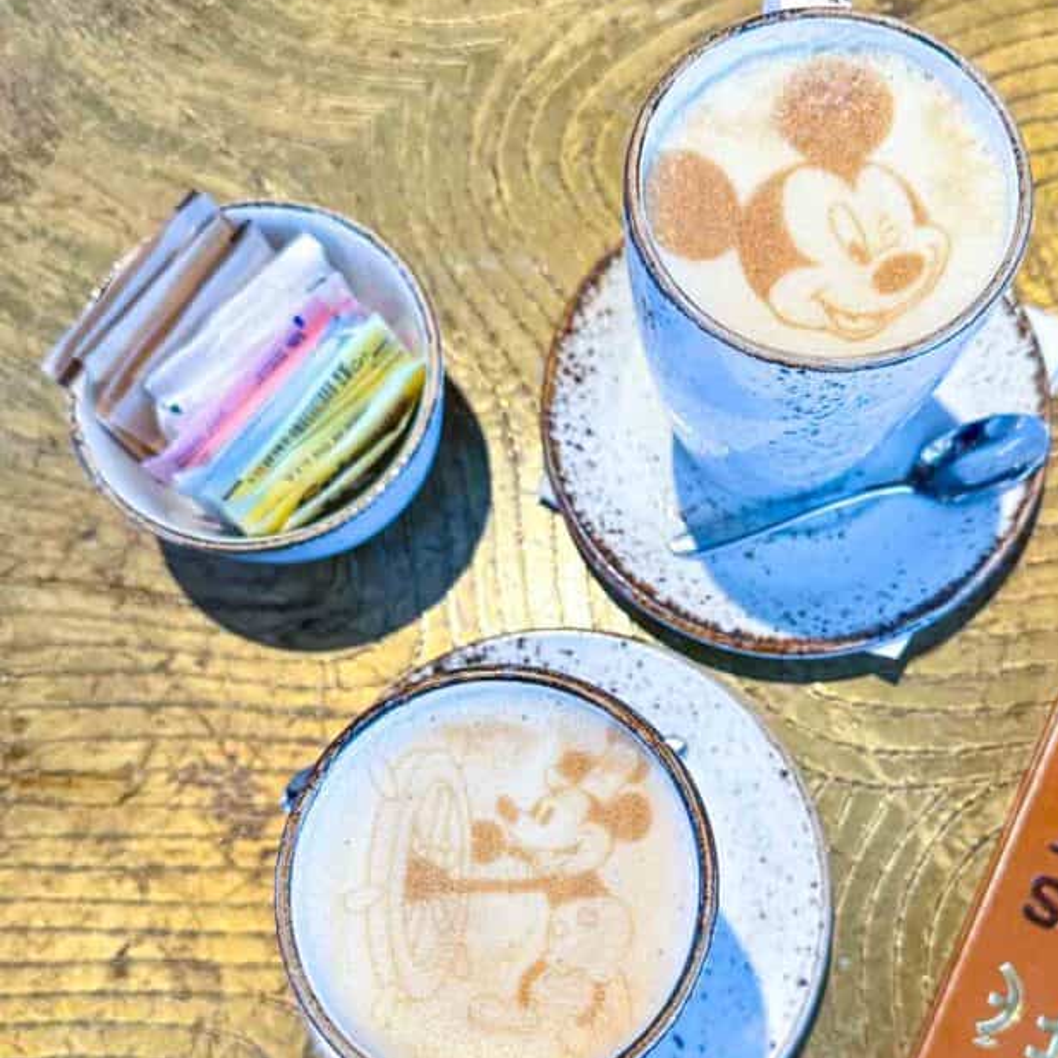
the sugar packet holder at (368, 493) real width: 0.096 m.
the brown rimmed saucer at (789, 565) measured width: 0.124 m.
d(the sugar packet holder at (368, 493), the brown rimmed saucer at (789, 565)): 0.109 m.
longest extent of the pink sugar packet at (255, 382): 0.069 m.
